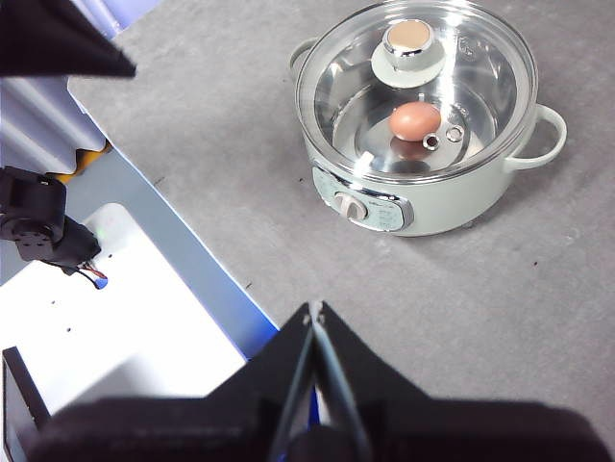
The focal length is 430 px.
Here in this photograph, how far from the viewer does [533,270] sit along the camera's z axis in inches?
18.60

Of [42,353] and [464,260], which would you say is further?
[42,353]

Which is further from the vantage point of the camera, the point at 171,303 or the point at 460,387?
the point at 171,303

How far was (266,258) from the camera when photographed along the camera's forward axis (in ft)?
1.763

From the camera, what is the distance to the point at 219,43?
0.715 metres

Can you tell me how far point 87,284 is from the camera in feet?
1.843

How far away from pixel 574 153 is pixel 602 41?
187mm

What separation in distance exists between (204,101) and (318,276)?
1.125 feet

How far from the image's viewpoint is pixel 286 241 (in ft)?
1.780

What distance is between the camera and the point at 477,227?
1.656 ft

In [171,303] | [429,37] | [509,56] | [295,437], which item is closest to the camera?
[295,437]

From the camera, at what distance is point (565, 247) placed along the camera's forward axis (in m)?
0.476

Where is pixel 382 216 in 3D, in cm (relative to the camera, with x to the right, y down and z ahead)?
(6.9, -1.4, 44.3)

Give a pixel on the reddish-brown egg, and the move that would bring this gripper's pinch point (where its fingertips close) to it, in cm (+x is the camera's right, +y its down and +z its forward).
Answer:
[415, 121], offset (11.1, -14.4, 34.3)

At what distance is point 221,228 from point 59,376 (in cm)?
25.7

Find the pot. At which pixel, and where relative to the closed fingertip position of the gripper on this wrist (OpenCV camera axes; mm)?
(423, 192), offset (101, -60, 272)

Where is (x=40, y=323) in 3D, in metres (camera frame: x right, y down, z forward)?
(-0.346, 0.119, 0.550)

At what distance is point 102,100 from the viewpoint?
70.8 centimetres

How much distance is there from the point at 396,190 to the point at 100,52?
26.2 centimetres
